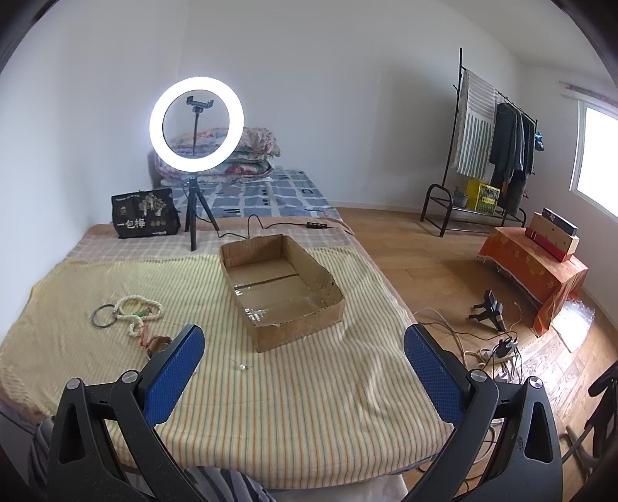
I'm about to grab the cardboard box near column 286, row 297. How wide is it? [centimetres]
Roughly 18.2 centimeters.
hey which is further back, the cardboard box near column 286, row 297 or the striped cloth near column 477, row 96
The striped cloth is further.
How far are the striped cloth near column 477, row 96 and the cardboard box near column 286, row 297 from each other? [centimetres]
roughly 217.8 centimeters
